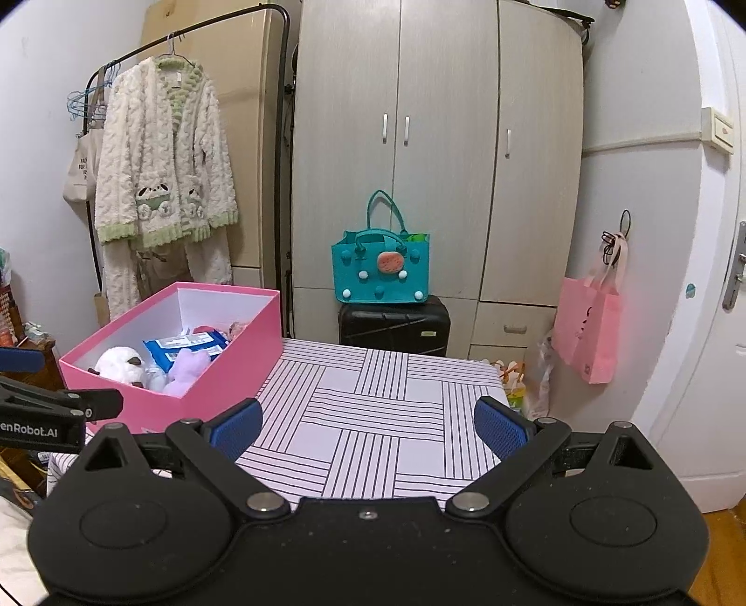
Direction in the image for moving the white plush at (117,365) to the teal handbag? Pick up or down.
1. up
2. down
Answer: 1. up
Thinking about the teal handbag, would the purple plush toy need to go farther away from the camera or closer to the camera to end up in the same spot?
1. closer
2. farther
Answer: 2. farther
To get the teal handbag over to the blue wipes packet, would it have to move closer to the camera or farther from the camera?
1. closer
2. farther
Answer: 1. closer
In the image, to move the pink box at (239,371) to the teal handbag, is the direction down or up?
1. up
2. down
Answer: 1. up
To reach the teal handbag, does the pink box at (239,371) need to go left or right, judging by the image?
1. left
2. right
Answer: 2. right
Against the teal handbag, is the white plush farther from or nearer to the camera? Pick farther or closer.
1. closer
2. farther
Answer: 1. closer
